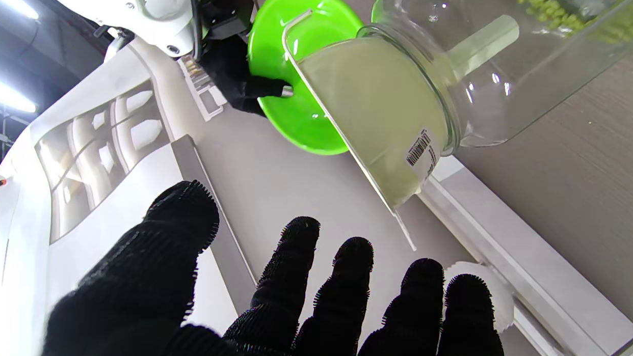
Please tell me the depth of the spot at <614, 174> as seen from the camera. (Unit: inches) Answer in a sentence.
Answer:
The distance from the camera to the spot at <614, 174> is 10 inches.
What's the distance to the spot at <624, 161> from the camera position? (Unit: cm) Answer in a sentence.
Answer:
From the viewpoint of this photo, the spot at <624, 161> is 24 centimetres away.
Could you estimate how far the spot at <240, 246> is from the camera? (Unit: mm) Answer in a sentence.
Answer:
Seen from the camera, the spot at <240, 246> lies at a depth of 515 millimetres.
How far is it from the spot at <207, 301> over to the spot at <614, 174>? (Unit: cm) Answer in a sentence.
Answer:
The actual distance between the spot at <207, 301> and the spot at <614, 174> is close to 56 centimetres.
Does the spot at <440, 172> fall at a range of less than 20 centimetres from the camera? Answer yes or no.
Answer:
no
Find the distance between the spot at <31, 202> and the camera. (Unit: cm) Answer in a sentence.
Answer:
The estimated depth of the spot at <31, 202> from the camera is 68 centimetres.
